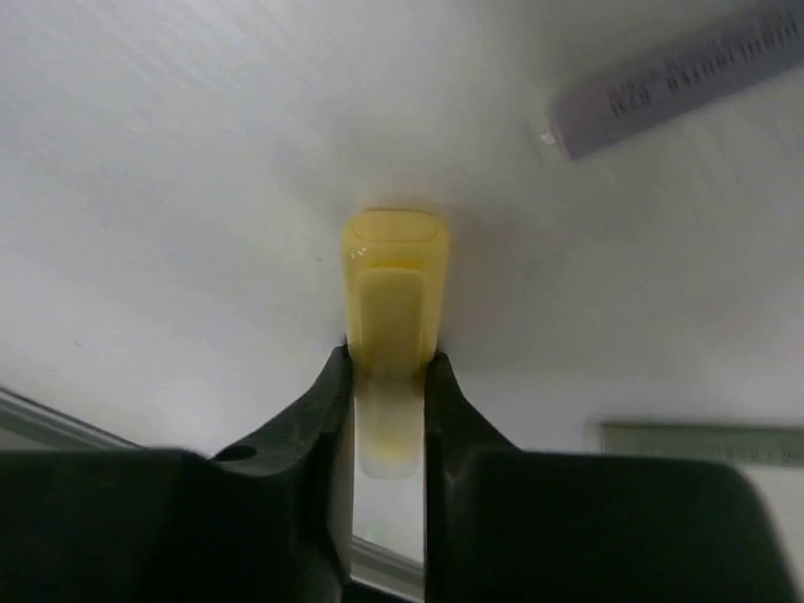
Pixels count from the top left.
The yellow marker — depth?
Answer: The distance between the lens and the yellow marker is 10.5 cm.
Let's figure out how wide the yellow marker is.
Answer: Edge to edge, the yellow marker spans 2.2 cm.
